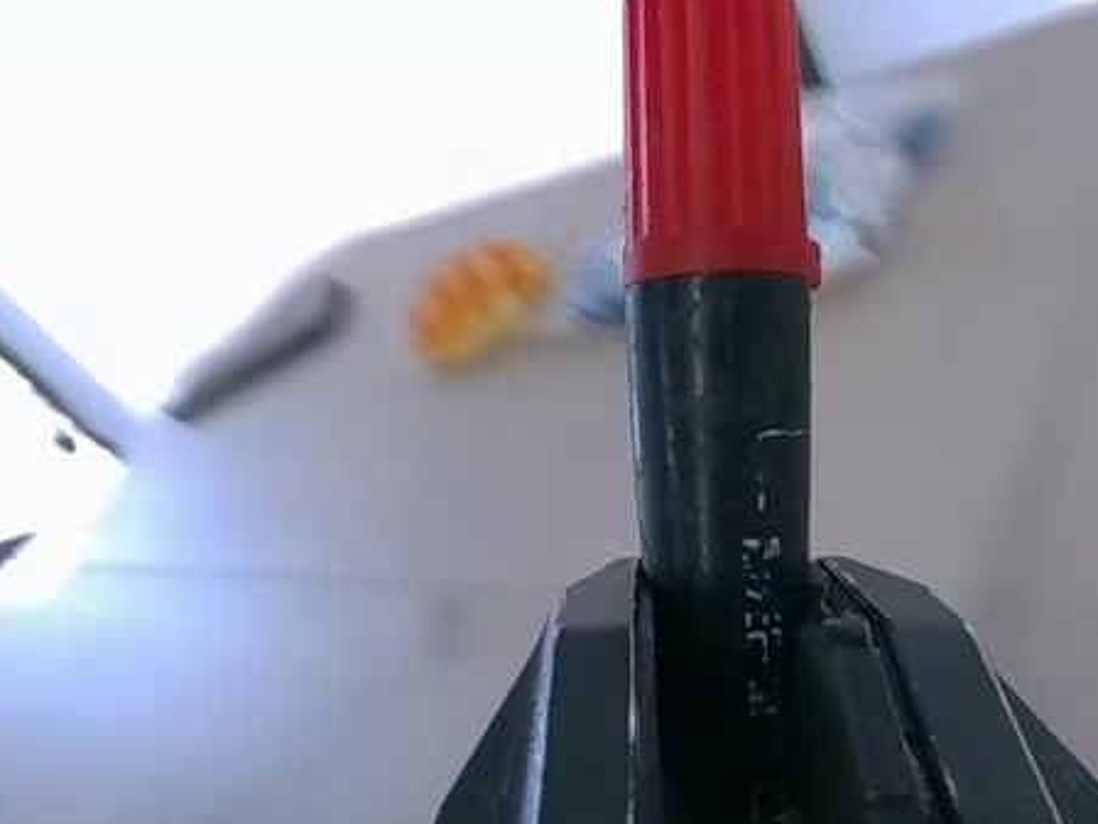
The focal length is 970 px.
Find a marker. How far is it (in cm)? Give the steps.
Location: (719, 248)
Edges: (641, 507), (807, 505)
Size in the image = √((807 − 641)² + (507 − 505)²) = 166 px
Real size ≈ 1.5 cm
Distance = focal length × real size / size in the image = 970 × 1.5 / 166 = 8.8 cm
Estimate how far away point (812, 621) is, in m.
0.09
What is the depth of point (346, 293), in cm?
90.1
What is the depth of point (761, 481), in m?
0.08
